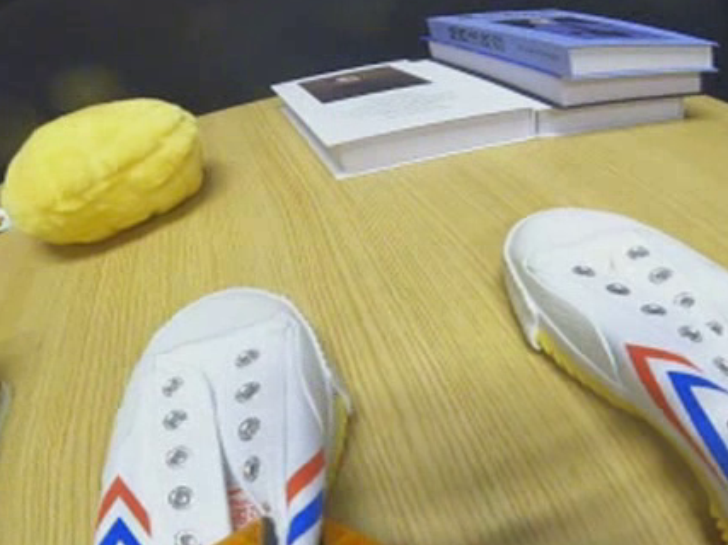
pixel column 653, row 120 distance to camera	0.42m
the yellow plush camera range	0.33m
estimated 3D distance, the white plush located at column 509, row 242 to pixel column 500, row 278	White plush not visible
